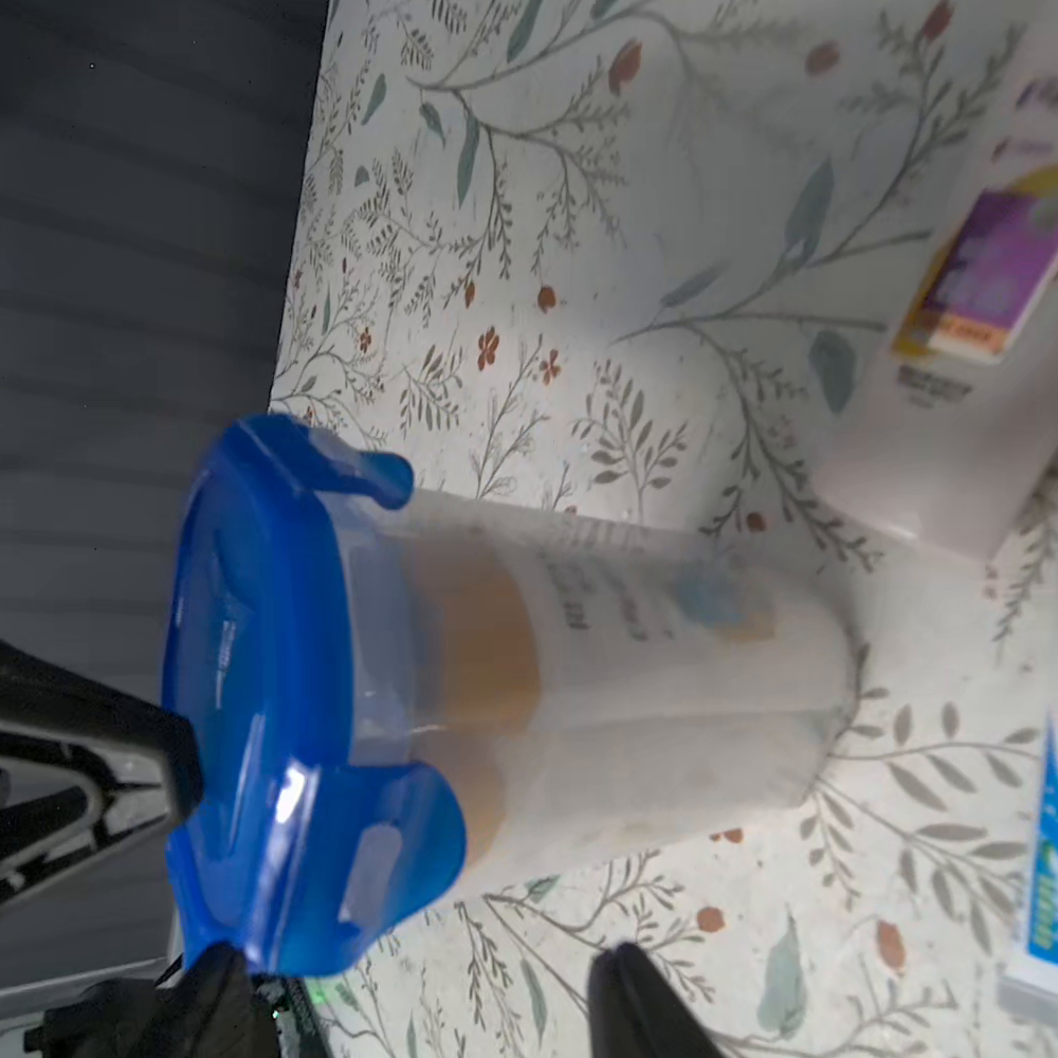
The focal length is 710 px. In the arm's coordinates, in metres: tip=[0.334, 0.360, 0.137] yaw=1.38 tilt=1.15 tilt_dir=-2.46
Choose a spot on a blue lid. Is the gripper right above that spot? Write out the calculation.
Blue lid: at (315, 850)
Where the gripper would land: (924, 874)
Gap right in the image ≈ -0.007 m
Gap up in the image ≈ 0.016 m
Image right, in the arm's axes = (cos(yaw), sin(yaw)) = (cos(1.38), sin(1.38)) = (0.190, 0.982)
Image up, in the arm's axes = (-sin(yaw), cos(yaw)) = (-0.982, 0.190)
Move = gap right * image right + gap up * image up = -0.007 * (0.190, 0.982) + 0.016 * (-0.982, 0.190) = (-0.017, -0.004) m
Goal = tip + move = (0.334, 0.360) + (-0.017, -0.004) = (0.317, 0.356) m
Length of the move = sqrt((-0.017)^2 + (-0.004)^2) = 0.017 m
Lined up (within 0.02 m)? 0.017 < 0.02, so yes
